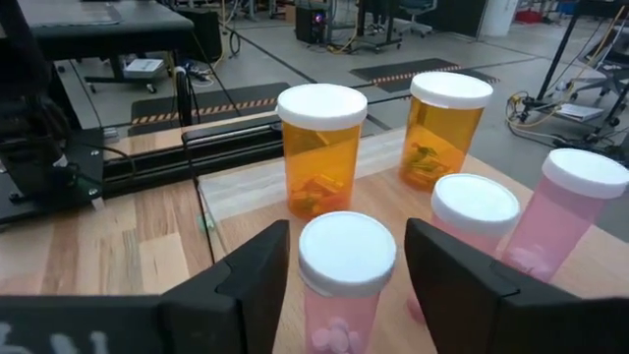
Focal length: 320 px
Could you work out the distance between the surface at (x=382, y=60) and the surface at (x=435, y=21) (feet)? Answer in a sentence.
The surface at (x=382, y=60) and the surface at (x=435, y=21) sit about 6.2 feet from each other.
How far is the surface at (x=588, y=134) from me, looking through this camera (feet)? Tell me briefly.
The surface at (x=588, y=134) is at a depth of 8.0 feet.
The surface at (x=354, y=45) — depth (feet)? Answer in a sentence.
Seen from the camera, the surface at (x=354, y=45) lies at a depth of 14.1 feet.
Identify the one closer to the camera: the surface at (x=382, y=60) or the surface at (x=332, y=292). Answer in a sentence.
In the comparison between the surface at (x=382, y=60) and the surface at (x=332, y=292), the closer to the camera is the surface at (x=332, y=292).
I'd like to know the distance between the surface at (x=363, y=50) and the surface at (x=354, y=45). In feet, please. Answer in a sentence.
A string stretched from the surface at (x=363, y=50) to the surface at (x=354, y=45) would measure 0.4 feet.
Range to the surface at (x=363, y=50) (feet)? Answer in a sentence.
The surface at (x=363, y=50) lies at roughly 14.1 feet from the camera.
